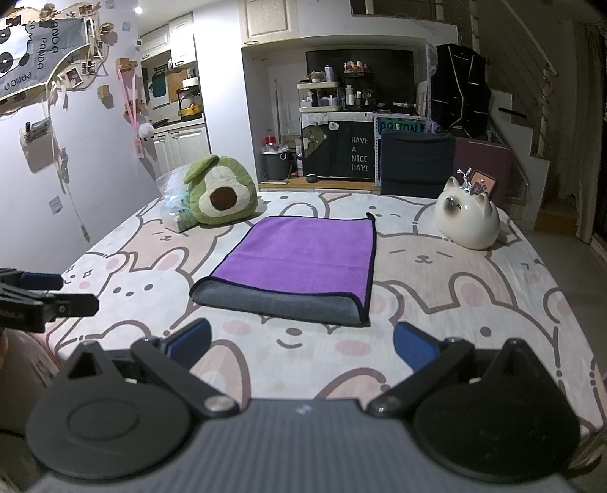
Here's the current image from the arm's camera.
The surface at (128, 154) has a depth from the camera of 1.06 m.
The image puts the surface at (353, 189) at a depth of 2.21 m.
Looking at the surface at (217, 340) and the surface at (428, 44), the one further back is the surface at (428, 44).
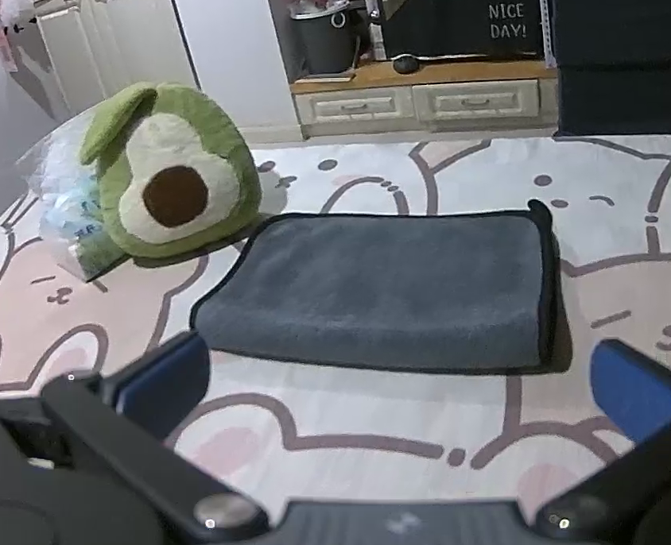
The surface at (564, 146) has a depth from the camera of 0.62 m.
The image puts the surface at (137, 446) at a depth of 0.07 m.
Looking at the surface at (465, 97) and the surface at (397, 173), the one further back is the surface at (465, 97).
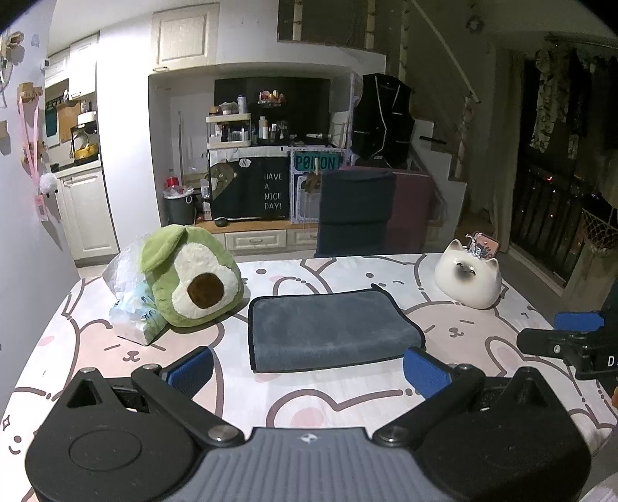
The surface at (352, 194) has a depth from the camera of 1.26 m.
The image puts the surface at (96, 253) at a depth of 1.98 m.
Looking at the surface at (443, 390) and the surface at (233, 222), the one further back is the surface at (233, 222).
